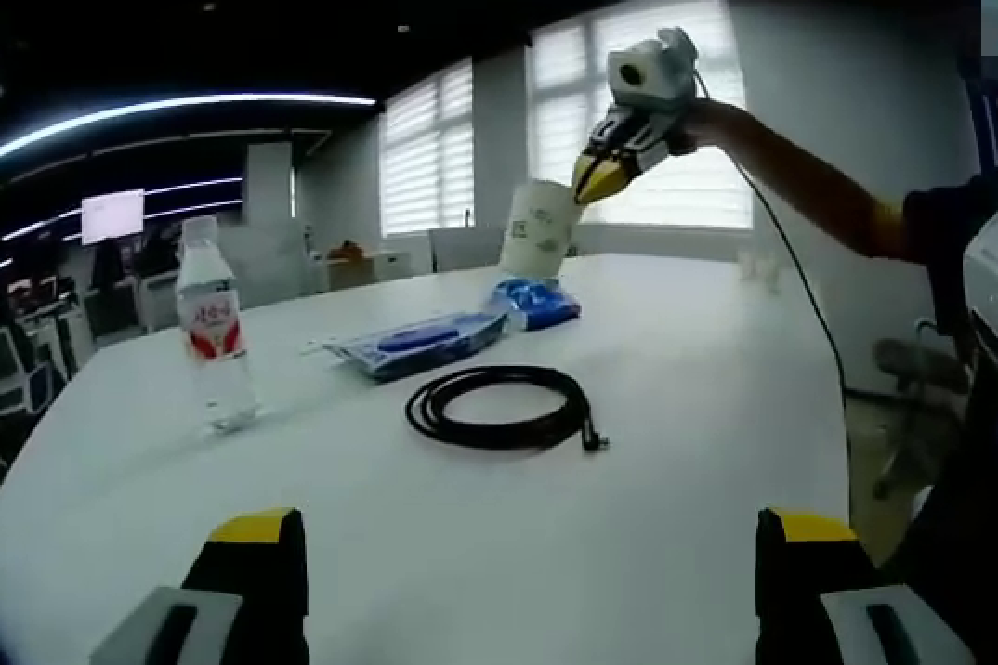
Measured across, the cup at pixel column 543, row 212 comes to 0.06 metres.
In camera coordinates, the bottle at pixel column 205, row 288 has a depth of 0.22 metres.
The overall length of the cup at pixel column 543, row 212 works out to 0.09 metres.
From the viewpoint of this photo, the cup at pixel column 543, row 212 is 0.32 metres away.
